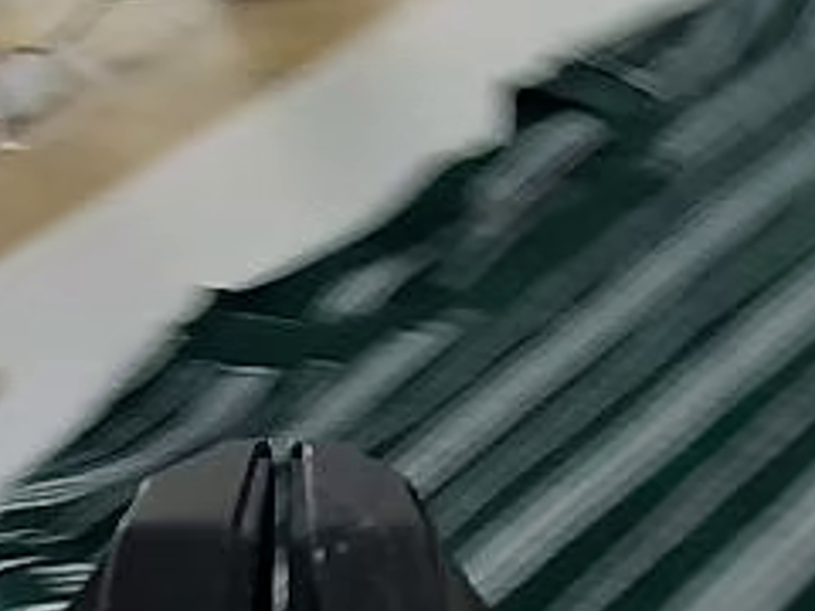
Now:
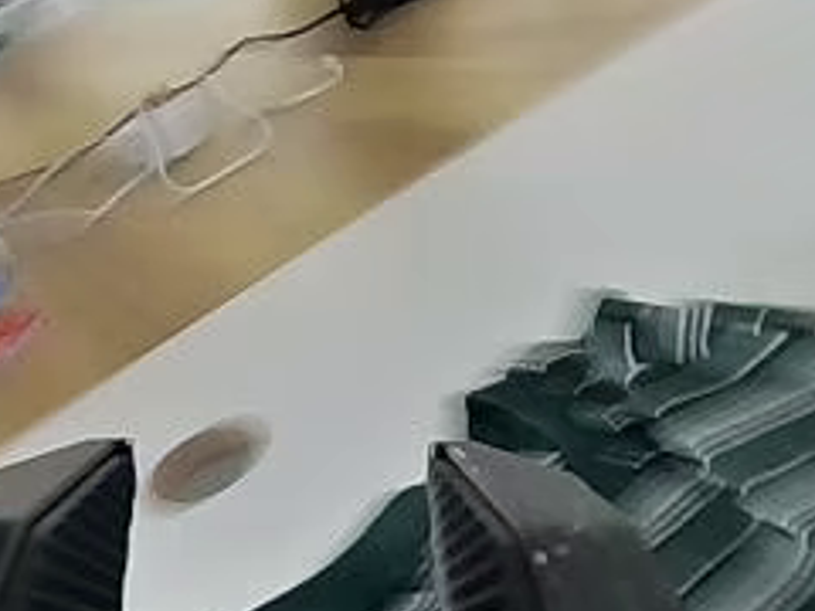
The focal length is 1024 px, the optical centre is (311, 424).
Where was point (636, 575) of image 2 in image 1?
on the gripper
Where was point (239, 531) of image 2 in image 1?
out of view
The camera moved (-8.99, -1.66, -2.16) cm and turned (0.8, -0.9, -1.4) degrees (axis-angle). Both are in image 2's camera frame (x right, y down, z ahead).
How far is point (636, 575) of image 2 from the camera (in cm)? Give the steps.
Same point in image 1: it moves with the camera, so can't triangulate
Depth by eye ≈ 7.0 cm
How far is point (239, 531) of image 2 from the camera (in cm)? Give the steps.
Same point in image 1: out of view, so can't triangulate
Depth by eye ≈ 34.3 cm
